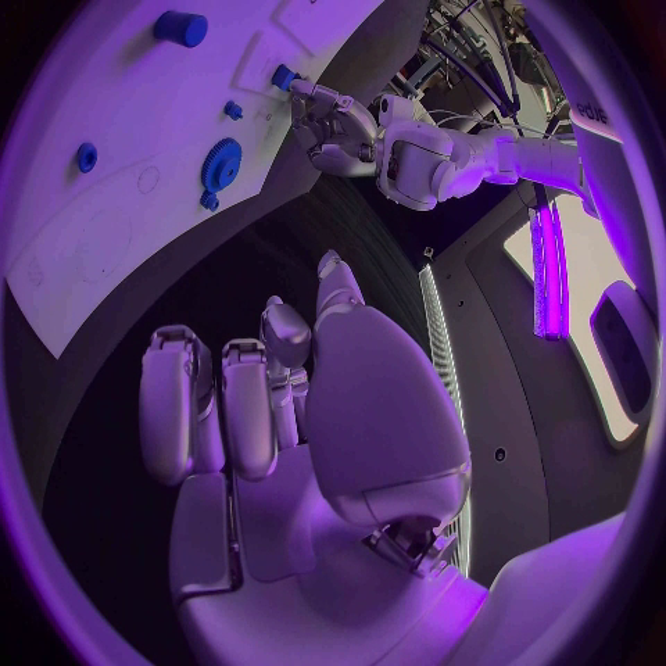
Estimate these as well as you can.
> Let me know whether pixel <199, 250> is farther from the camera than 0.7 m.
No
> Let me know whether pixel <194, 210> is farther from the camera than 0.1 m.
Yes
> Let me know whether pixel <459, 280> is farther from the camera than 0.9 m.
Yes
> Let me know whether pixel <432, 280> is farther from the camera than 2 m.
Yes
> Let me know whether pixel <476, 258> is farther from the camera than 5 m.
No
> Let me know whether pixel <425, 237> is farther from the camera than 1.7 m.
Yes
